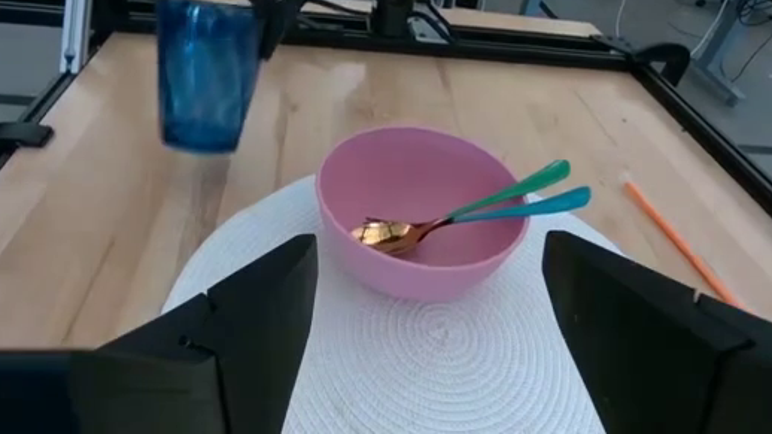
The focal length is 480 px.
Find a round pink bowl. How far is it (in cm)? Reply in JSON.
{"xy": [401, 173], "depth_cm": 40.2}
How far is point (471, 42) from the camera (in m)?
0.682
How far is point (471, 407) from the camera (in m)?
0.294
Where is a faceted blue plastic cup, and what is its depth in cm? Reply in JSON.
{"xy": [209, 32], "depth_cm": 35.1}
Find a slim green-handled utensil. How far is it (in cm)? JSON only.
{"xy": [553, 173], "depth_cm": 33.6}
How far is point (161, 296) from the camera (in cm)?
32.8
